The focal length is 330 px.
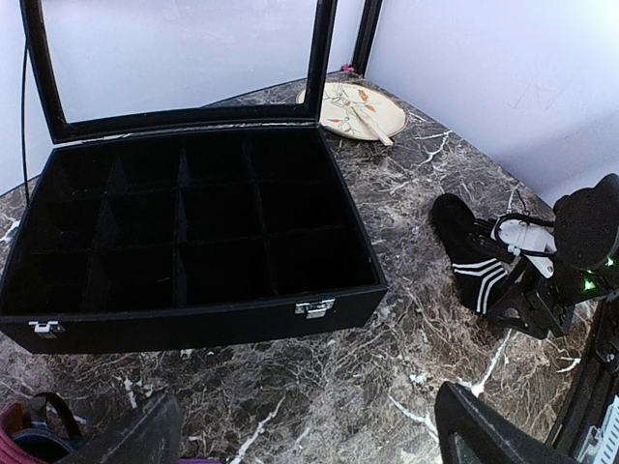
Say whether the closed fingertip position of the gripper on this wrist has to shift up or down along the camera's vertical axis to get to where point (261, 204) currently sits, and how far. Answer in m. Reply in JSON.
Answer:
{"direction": "up", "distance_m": 0.081}

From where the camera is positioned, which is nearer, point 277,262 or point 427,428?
point 427,428

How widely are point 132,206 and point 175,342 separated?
0.525ft

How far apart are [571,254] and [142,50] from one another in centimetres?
52.5

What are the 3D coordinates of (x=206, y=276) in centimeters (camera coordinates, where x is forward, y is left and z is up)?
(32.0, 9.5, -4.3)

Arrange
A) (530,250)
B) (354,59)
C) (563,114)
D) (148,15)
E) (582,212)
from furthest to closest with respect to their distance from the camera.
(354,59), (563,114), (148,15), (530,250), (582,212)

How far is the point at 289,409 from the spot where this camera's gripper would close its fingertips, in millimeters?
200

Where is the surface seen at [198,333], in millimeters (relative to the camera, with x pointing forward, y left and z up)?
(260, 86, -84)

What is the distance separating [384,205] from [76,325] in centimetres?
38.3

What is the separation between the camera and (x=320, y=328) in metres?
0.299

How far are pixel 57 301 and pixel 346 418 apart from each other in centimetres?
31.1

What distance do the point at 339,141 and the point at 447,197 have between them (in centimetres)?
19.2

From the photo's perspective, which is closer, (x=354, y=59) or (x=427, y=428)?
(x=427, y=428)

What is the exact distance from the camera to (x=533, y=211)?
48.1cm

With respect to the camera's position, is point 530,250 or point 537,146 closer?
point 530,250

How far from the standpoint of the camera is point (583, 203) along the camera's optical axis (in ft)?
0.552

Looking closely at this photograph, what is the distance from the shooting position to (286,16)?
51.9 centimetres

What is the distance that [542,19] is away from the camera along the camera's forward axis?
40.8 cm

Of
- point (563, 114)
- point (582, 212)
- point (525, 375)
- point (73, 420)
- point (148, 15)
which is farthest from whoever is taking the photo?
point (563, 114)

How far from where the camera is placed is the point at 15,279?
232 millimetres

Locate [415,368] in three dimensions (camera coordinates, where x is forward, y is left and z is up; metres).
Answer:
(0.297, -0.113, -0.134)

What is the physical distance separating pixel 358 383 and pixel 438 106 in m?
0.648

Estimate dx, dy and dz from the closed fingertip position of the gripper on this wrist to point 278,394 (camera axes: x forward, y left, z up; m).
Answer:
(0.179, 0.023, -0.091)

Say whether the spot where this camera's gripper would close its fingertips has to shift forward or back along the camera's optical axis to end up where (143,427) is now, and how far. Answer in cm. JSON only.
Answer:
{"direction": "back", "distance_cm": 2.4}

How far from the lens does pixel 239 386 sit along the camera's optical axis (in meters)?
0.271

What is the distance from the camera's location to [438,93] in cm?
67.2

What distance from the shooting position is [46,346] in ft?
0.776
